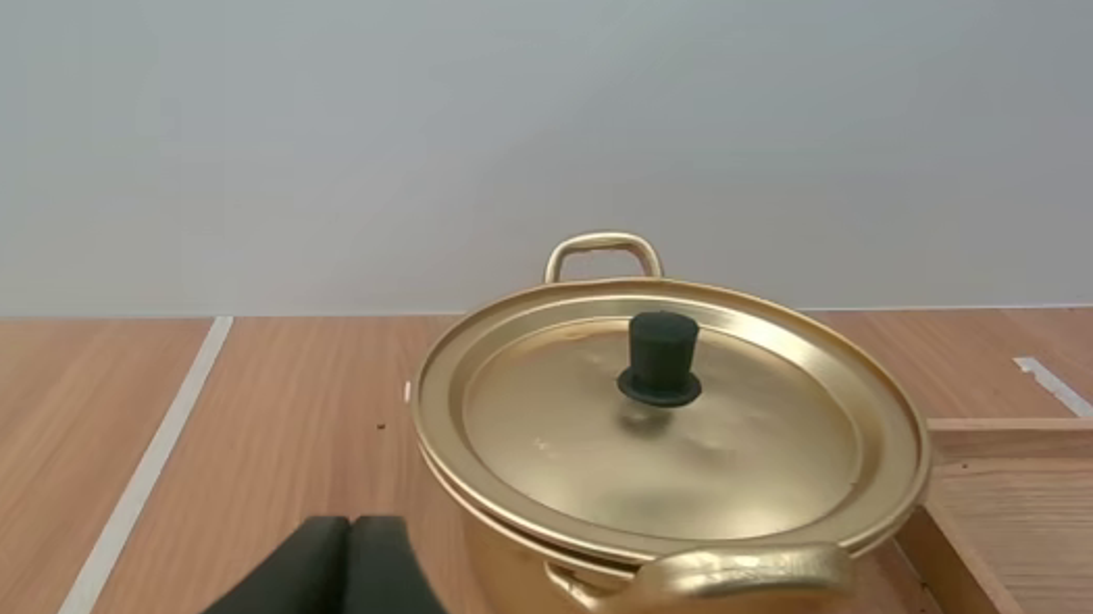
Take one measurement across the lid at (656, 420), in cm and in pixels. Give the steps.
Real span ~ 16.8 cm
Edge pixels: (455, 326), (892, 531)
Apparent span = sqrt((892 - 455)**2 + (531 - 326)**2) = 483 px
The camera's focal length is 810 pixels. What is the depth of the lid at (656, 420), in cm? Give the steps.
Depth = focal length * real span / apparent span = 810 * 16.8 / 483 = 28.2 cm
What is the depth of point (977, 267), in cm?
47.1
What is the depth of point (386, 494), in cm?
35.2
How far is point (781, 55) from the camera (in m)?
0.41
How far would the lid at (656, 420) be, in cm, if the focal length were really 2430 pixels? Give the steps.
Depth = focal length * real span / apparent span = 2430 * 16.8 / 483 = 84.5 cm
